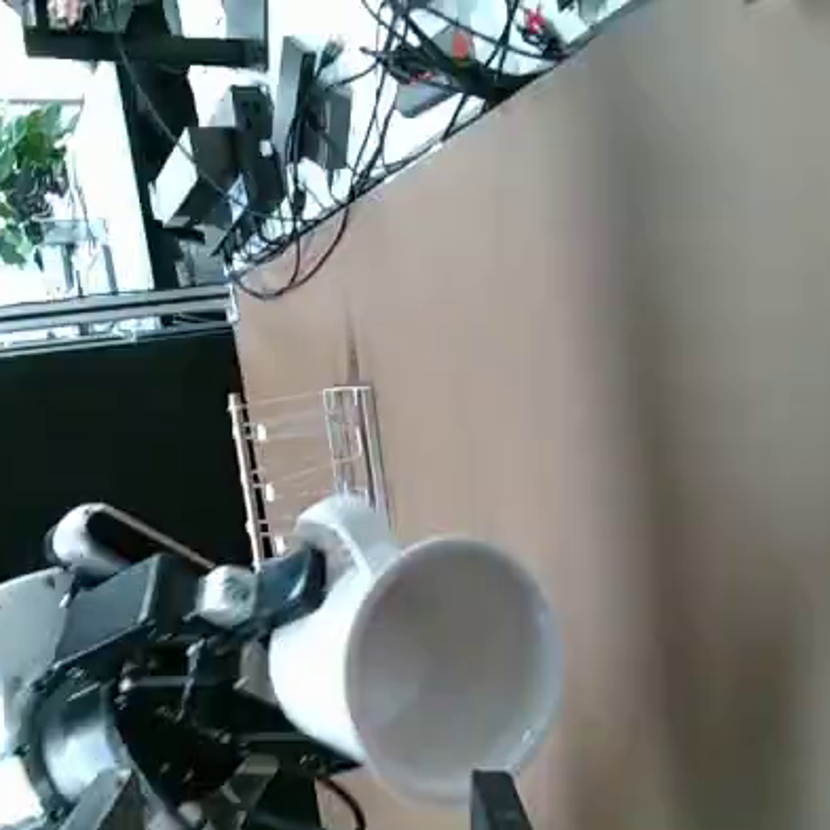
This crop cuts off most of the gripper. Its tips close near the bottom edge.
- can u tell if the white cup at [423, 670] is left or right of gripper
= right
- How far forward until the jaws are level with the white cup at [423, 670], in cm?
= 13.9
